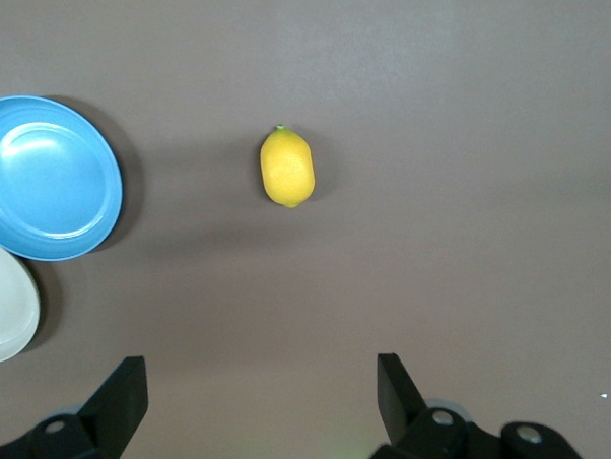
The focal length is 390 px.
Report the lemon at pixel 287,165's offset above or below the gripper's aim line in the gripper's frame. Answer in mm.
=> 85 mm up.
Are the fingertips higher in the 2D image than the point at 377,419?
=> Yes.
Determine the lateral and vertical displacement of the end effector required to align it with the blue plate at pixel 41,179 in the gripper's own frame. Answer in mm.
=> 290 mm to the left, then 69 mm up.
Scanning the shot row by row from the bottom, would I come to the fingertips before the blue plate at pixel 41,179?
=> Yes.
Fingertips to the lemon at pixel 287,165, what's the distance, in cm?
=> ~28.1 cm.
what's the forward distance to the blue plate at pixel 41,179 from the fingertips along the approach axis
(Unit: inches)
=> ~12.9 in.
